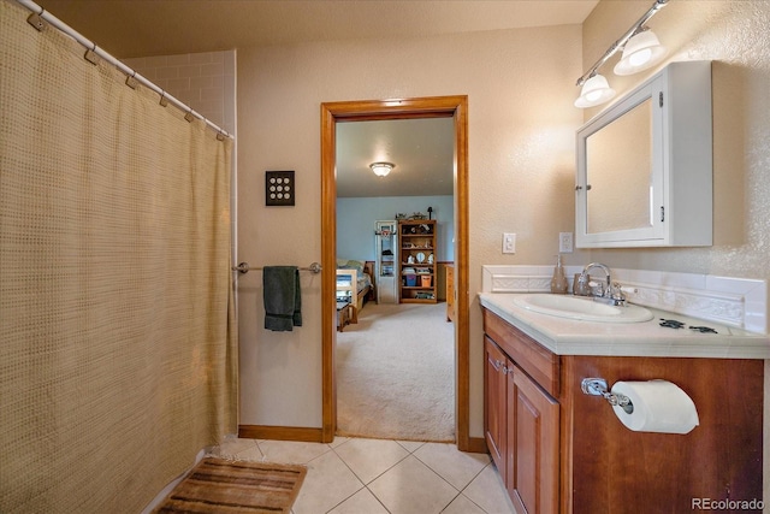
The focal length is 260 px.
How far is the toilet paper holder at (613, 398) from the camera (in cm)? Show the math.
Endpoints: (581, 381), (633, 405)
Physical size ≈ 15.4 cm
Apparent size = sqrt((633 - 581)^2 + (405 - 381)^2) = 57 px
Depth = focal length * physical size / apparent size = 260 * 15.4 / 57 = 70.2 cm
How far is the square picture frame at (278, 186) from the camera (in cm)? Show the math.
Endpoints: (280, 170), (280, 206)
Physical size ≈ 21.4 cm
Apparent size = 206 - 170 = 36 px
Depth = focal length * physical size / apparent size = 260 * 21.4 / 36 = 154.6 cm
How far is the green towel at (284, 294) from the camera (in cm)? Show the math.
Endpoints: (280, 265), (283, 331)
Physical size ≈ 38.0 cm
Apparent size = sqrt((283 - 280)^2 + (331 - 265)^2) = 66 px
Depth = focal length * physical size / apparent size = 260 * 38.0 / 66 = 149.7 cm
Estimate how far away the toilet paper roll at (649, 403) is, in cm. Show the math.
Endpoints: (612, 406), (697, 410)
Physical size ≈ 19.6 cm
Apparent size = sqrt((697 - 612)^2 + (410 - 406)^2) = 85 px
Depth = focal length * physical size / apparent size = 260 * 19.6 / 85 = 60.0 cm
